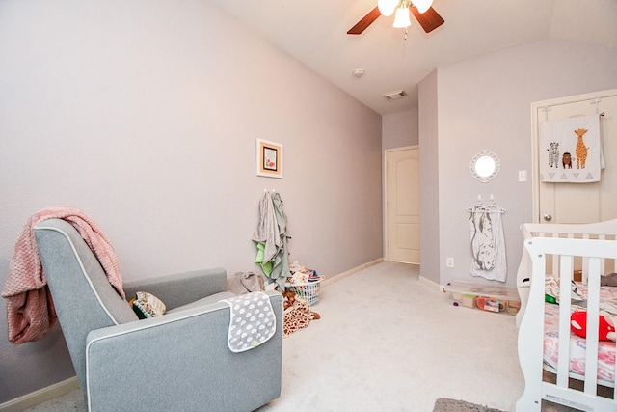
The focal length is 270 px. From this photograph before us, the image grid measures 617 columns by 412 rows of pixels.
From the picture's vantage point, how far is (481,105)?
9.89 ft

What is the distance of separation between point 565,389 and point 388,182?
13.0 feet

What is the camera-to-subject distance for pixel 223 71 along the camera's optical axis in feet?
7.57

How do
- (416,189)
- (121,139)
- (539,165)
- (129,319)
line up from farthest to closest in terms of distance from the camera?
(416,189) → (539,165) → (121,139) → (129,319)

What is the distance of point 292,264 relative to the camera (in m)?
2.95

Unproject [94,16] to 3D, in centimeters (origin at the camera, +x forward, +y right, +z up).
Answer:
(161, -125, 111)

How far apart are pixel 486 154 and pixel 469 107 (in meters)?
0.57

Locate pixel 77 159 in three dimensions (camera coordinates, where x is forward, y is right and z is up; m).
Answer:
(1.54, -1.30, 0.26)

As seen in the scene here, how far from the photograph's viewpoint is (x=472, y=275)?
3043 millimetres

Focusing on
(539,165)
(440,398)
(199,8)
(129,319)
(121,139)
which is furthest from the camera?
(539,165)

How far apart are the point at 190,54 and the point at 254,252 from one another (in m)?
1.70

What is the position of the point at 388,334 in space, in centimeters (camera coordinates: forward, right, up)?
(212, 61, -99)

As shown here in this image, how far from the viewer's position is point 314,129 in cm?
337

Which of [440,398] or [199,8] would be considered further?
[199,8]

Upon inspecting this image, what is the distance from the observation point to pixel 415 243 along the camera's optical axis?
4.64m

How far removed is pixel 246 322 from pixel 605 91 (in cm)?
354

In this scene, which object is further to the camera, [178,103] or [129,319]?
[178,103]

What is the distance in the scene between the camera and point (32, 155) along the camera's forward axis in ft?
4.60

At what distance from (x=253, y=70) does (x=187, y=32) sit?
0.65 meters

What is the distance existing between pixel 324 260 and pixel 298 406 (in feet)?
7.04

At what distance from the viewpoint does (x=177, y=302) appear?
175cm

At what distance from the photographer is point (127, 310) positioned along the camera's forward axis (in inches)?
43.1

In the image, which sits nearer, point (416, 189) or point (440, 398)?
point (440, 398)
